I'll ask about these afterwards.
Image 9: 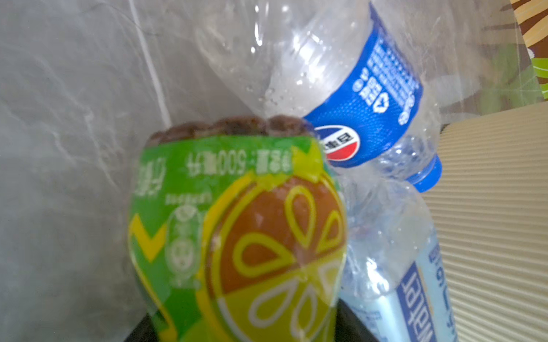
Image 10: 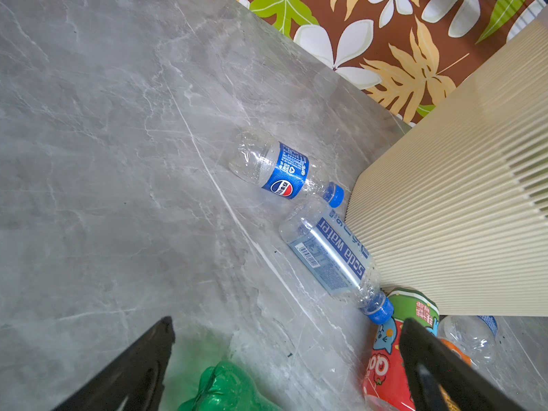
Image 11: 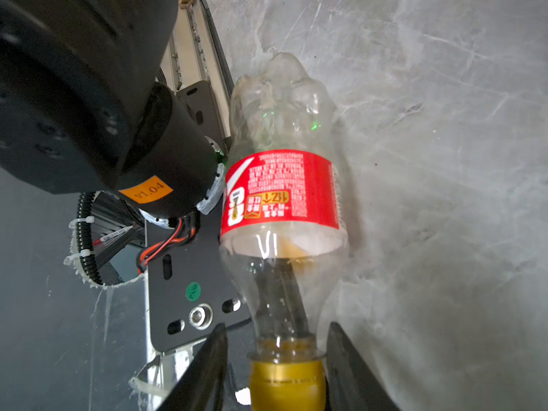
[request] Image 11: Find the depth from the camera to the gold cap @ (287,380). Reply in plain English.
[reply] I'd say 72 mm.
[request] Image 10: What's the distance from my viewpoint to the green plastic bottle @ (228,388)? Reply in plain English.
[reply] Roughly 166 mm.
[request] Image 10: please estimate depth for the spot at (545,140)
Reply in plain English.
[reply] 146 mm.
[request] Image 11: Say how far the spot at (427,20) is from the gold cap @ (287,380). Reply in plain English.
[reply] It's about 256 mm.
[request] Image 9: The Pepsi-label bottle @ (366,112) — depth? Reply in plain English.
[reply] About 92 mm.
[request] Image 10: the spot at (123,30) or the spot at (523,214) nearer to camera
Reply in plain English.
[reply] the spot at (523,214)
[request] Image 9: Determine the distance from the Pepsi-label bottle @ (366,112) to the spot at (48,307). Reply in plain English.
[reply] Around 130 mm.
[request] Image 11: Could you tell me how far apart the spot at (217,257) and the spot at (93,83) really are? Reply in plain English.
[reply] That's roughly 103 mm.
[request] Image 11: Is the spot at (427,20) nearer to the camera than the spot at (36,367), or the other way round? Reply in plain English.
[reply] That would be the spot at (36,367).
